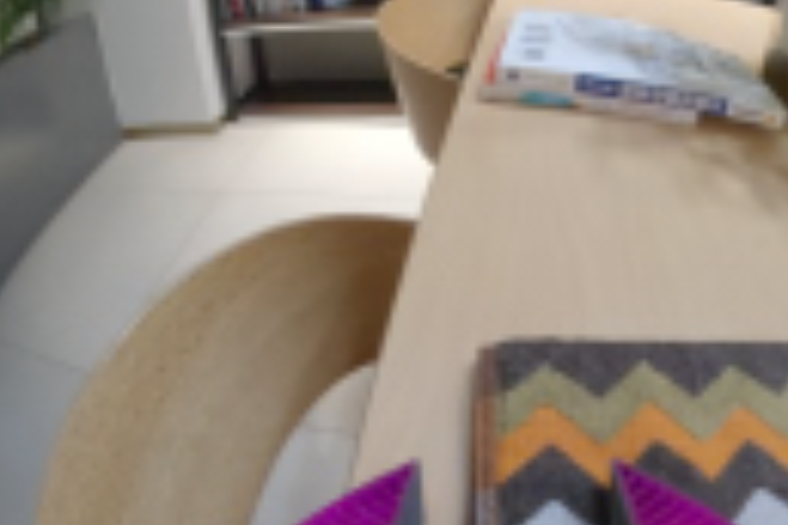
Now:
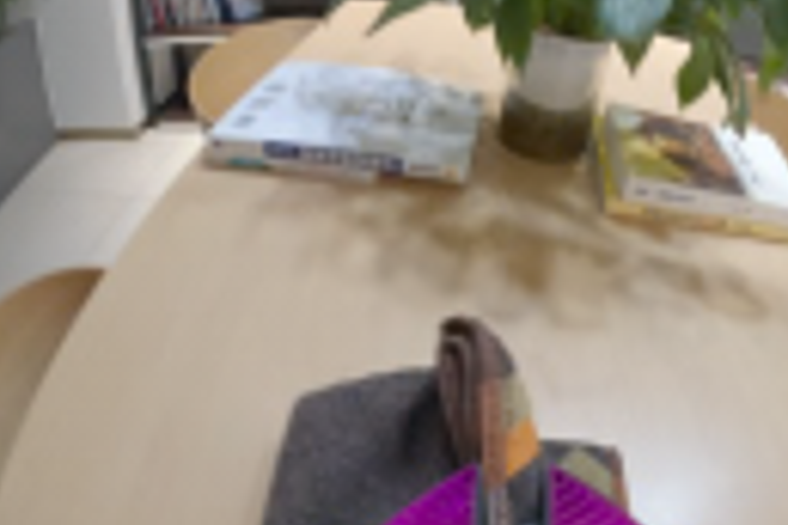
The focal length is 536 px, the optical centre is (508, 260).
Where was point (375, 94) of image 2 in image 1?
[651, 42]
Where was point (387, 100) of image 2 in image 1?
[667, 48]
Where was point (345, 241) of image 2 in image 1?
[710, 175]
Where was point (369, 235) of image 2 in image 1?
[728, 171]
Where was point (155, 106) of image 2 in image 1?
[235, 100]
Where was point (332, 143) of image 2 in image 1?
[653, 81]
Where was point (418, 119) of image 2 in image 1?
[709, 66]
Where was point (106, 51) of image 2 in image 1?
[181, 42]
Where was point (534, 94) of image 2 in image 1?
out of view
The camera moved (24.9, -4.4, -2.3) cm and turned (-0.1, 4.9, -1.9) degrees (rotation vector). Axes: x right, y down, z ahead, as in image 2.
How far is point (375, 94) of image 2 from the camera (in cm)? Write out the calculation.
In image 1: (651, 42)
Lens distortion: too large to triangulate
Depth ≈ 53.3 cm
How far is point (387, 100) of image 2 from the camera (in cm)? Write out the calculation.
In image 1: (667, 48)
Lens distortion: too large to triangulate
Depth ≈ 52.4 cm
